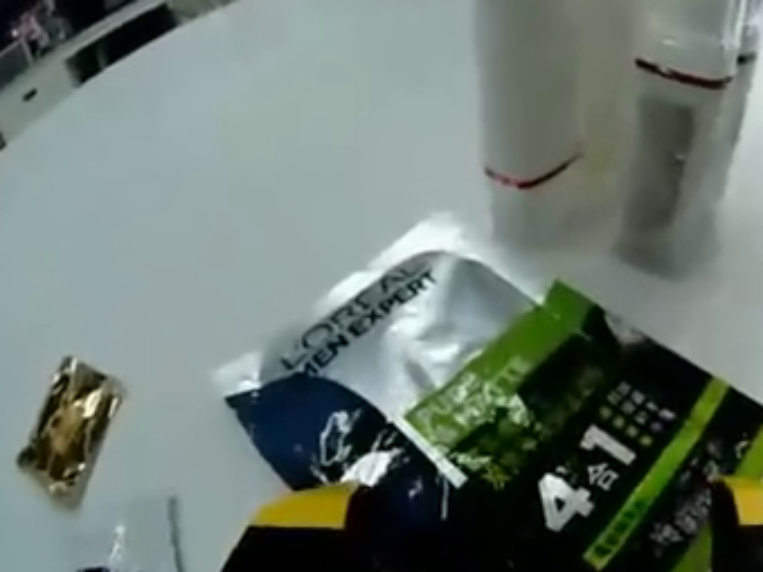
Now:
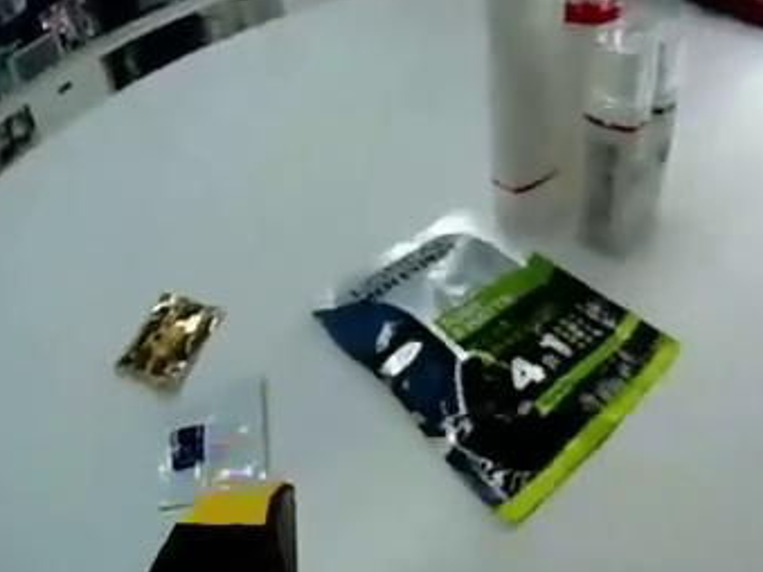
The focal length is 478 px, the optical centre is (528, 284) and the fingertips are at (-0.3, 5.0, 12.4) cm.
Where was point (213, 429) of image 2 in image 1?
out of view
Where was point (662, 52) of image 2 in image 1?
out of view
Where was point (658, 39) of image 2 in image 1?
out of view
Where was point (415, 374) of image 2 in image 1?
[381, 510]
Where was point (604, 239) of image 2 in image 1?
[657, 253]
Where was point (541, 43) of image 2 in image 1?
out of view
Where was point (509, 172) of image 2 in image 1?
[512, 155]
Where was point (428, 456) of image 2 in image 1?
out of view
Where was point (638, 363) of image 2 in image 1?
[731, 460]
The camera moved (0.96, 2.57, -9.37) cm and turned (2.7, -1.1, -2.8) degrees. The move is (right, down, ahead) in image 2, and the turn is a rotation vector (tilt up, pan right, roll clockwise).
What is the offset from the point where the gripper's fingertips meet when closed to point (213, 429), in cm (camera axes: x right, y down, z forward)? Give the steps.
Match in image 1: out of view, so can't triangulate
Depth ~ 18.5 cm
Right of the camera ~ -15.1 cm
Down from the camera ~ 6.9 cm
Offset = (right, down, depth) - fingertips = (-15.1, 6.9, 18.5) - (-0.3, 5.0, 12.4) = (-14.8, 1.9, 6.1) cm
Is that point where the fingertips would close? no
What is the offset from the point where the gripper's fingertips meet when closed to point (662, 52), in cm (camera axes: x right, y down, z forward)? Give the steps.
Match in image 1: out of view, so can't triangulate
Depth ~ 21.6 cm
Right of the camera ~ 6.9 cm
Down from the camera ~ -11.8 cm
Offset = (right, down, depth) - fingertips = (6.9, -11.8, 21.6) - (-0.3, 5.0, 12.4) = (7.2, -16.8, 9.2) cm
Is that point where the fingertips would close? no
